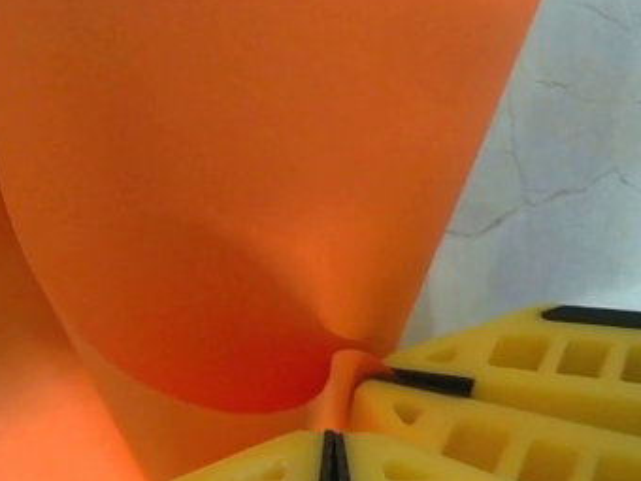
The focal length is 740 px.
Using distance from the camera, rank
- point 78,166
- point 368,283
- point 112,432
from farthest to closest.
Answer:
point 368,283, point 112,432, point 78,166

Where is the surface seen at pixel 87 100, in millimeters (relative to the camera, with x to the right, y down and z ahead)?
(-29, -17, 91)

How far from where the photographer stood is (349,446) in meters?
0.09

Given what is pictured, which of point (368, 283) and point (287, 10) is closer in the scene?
point (287, 10)

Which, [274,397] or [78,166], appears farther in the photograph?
[274,397]

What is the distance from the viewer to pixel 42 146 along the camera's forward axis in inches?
3.53

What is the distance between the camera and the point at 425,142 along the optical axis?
0.13m

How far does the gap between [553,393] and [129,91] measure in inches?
3.38

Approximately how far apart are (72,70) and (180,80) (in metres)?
0.01

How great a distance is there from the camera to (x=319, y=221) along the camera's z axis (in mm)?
124

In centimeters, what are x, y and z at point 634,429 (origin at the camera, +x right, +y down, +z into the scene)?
(5.2, 3.1, 12.3)

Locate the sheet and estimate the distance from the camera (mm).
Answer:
[264, 74], 106 mm

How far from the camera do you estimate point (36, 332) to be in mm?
99

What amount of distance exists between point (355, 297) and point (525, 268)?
5.5 cm

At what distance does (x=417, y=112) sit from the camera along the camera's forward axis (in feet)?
0.42

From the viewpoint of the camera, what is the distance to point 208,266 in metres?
0.11

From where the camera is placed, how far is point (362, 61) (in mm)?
117
